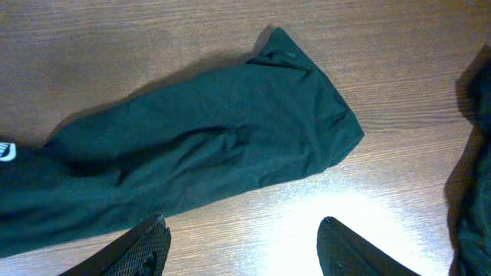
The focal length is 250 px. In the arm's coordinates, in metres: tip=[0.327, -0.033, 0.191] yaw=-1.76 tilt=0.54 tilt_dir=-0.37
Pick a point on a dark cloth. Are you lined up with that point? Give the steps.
Dark cloth: pixel (232, 133)
Spot straight below the gripper: (226, 184)
Offset right in the image: about 0.006 m
Offset up in the image: about 0.058 m
Image right, in the arm's axes = (cos(yaw), sin(yaw)) = (cos(-1.76), sin(-1.76)) = (-0.188, -0.982)
Image up, in the arm's axes = (-sin(yaw), cos(yaw)) = (0.982, -0.188)
Move = offset right * image right + offset up * image up = 0.006 * (-0.188, -0.982) + 0.058 * (0.982, -0.188) = (0.056, -0.017) m
Target = tip + move = (0.327, -0.033) + (0.056, -0.017) = (0.383, -0.050) m
Length of the move = sqrt(0.056^2 + (-0.017)^2) = 0.059 m
Lined up (within 0.02 m)? 0.059 >= 0.02, so no
